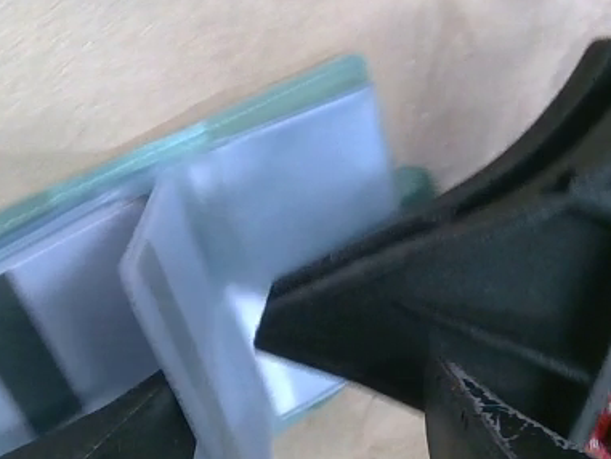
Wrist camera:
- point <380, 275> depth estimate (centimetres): 14
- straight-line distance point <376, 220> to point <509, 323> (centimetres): 7
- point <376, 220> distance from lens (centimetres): 20
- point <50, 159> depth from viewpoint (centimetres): 15
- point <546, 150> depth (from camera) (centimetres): 16
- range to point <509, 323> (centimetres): 14
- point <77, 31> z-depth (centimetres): 15
